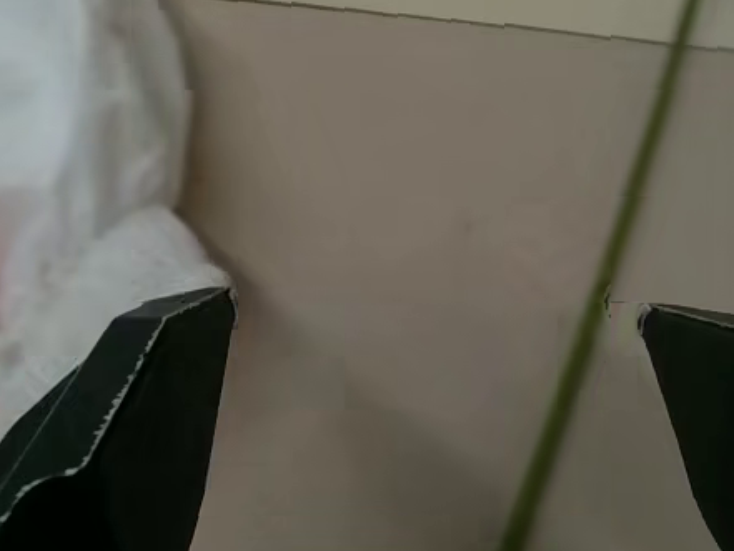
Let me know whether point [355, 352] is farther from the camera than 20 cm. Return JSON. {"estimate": false}
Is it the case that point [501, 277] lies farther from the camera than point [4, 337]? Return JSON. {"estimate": true}
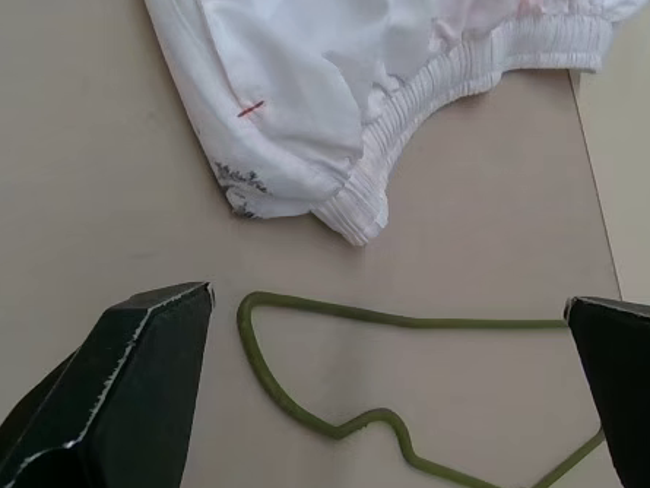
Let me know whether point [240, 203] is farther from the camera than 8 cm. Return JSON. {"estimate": true}
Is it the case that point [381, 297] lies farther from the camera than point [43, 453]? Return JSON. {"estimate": true}
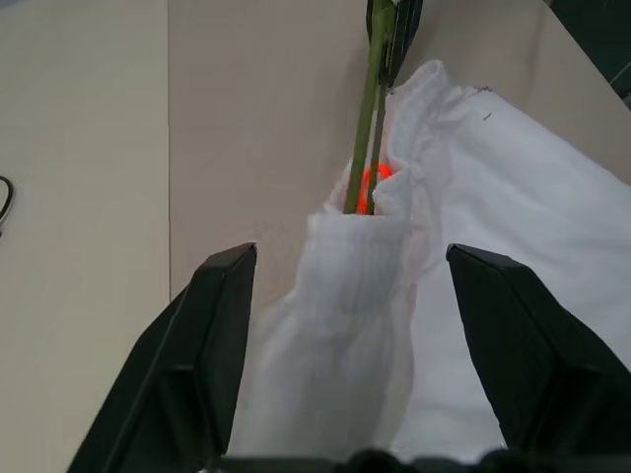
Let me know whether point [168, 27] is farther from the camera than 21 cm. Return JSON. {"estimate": true}
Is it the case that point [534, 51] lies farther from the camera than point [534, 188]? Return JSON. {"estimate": true}
